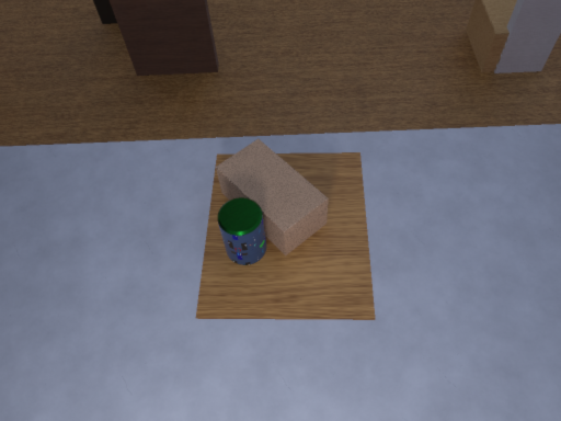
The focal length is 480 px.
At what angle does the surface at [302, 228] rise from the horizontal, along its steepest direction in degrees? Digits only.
90

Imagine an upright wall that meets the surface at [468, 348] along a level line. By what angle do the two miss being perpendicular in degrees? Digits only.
0

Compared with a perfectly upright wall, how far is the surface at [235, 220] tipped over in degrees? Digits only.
90

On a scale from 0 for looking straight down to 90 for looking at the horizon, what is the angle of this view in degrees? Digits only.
34

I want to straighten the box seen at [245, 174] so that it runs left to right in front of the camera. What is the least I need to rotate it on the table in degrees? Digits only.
49

